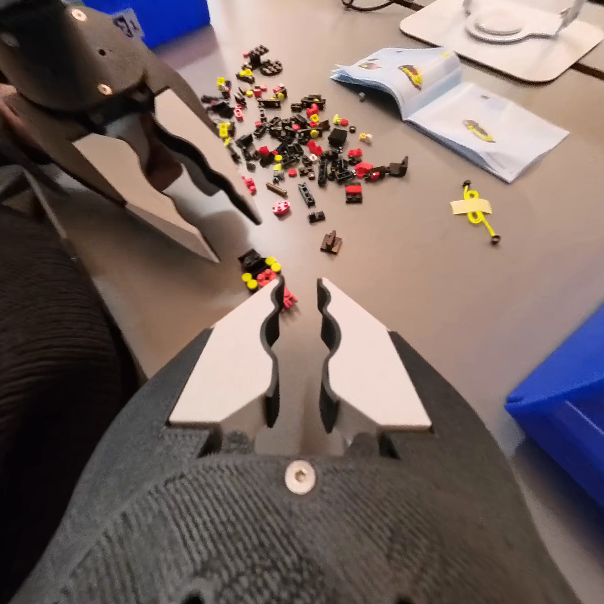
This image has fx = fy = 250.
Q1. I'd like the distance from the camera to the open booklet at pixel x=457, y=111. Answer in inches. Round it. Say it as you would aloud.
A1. eleven inches

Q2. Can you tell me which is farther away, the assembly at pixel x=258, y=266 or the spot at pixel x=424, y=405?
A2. the assembly at pixel x=258, y=266

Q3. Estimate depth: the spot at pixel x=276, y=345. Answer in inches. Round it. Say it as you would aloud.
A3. eight inches

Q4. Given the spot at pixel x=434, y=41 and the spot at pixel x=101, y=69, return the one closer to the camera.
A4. the spot at pixel x=101, y=69

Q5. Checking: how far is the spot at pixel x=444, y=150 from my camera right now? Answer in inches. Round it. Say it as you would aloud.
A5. eleven inches

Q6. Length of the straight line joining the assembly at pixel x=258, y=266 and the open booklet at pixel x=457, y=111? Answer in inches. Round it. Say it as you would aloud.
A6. twelve inches

